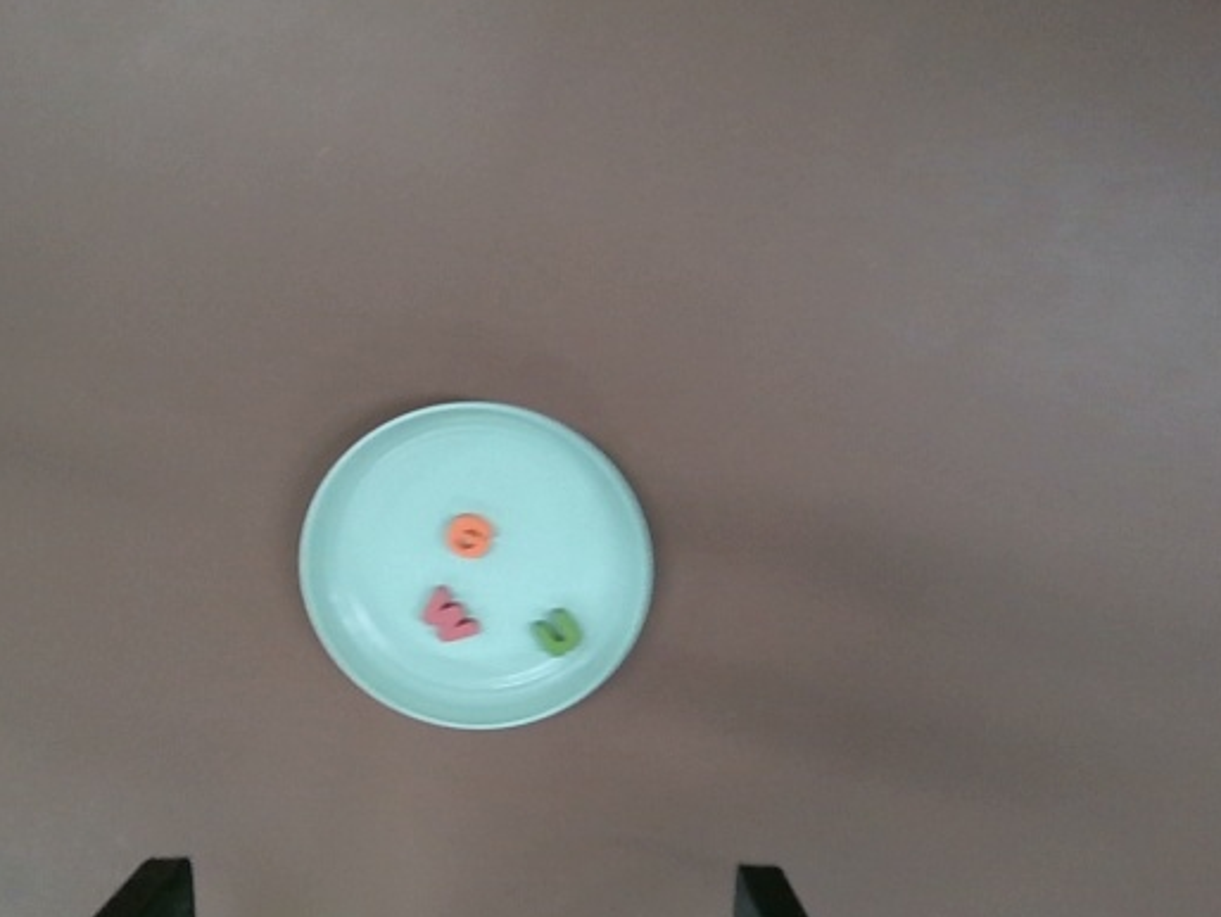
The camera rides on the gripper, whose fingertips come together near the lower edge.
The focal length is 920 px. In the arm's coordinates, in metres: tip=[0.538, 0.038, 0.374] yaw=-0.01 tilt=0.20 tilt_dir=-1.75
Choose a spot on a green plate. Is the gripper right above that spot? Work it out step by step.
Green plate: at (350, 571)
Going straight down, the gripper lands at: (528, 453)
Error right in the image ≈ -0.105 m
Error up in the image ≈ -0.069 m
Image right, in the arm's axes = (cos(yaw), sin(yaw)) = (cos(-0.01), sin(-0.01)) = (1.000, -0.010)
Image up, in the arm's axes = (-sin(yaw), cos(yaw)) = (0.010, 1.000)
Move = error right × image right + error up × image up = -0.105 × (1.000, -0.010) + (-0.069) × (0.010, 1.000) = (-0.106, -0.068) m
Target = tip + move = (0.538, 0.038) + (-0.106, -0.068) = (0.432, -0.030) m
Distance to move = √((-0.106)² + (-0.068)²) = 0.126 m
Lined up (within 0.02 m)? 0.126 ≥ 0.02, so no
